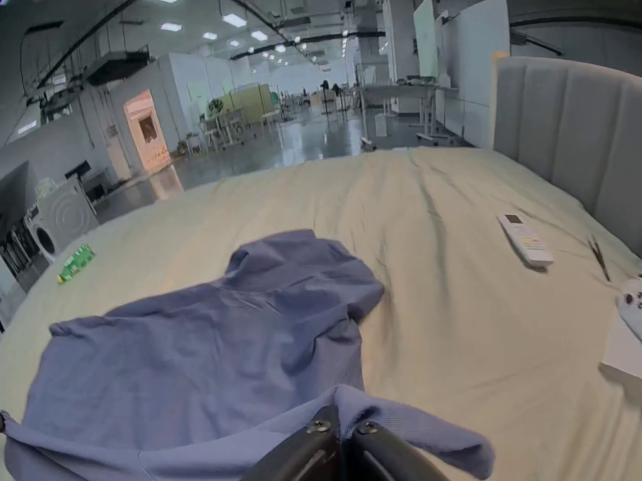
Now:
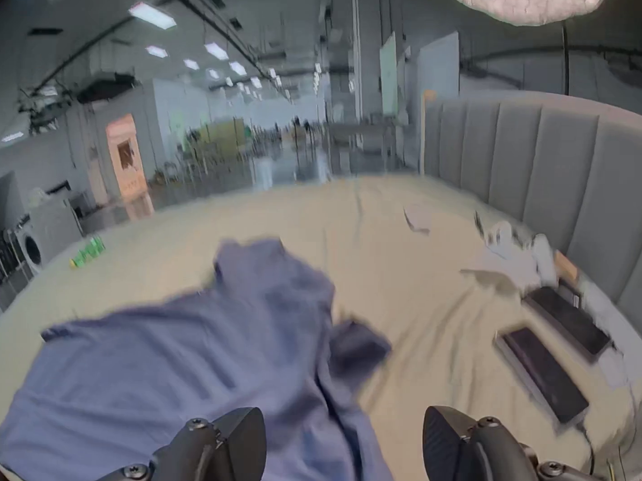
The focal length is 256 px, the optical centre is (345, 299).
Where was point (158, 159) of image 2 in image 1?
[180, 130]
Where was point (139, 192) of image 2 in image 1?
[164, 163]
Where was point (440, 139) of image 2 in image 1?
[522, 110]
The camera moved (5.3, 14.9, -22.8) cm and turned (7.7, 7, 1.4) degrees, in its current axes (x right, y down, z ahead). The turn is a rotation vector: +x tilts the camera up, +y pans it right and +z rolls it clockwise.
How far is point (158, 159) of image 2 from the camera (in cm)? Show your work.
In image 1: (180, 130)
Lens distortion: too large to triangulate
Depth ≈ 494.7 cm
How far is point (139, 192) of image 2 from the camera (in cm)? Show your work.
In image 1: (164, 163)
Lens distortion: too large to triangulate
Depth ≈ 487.6 cm
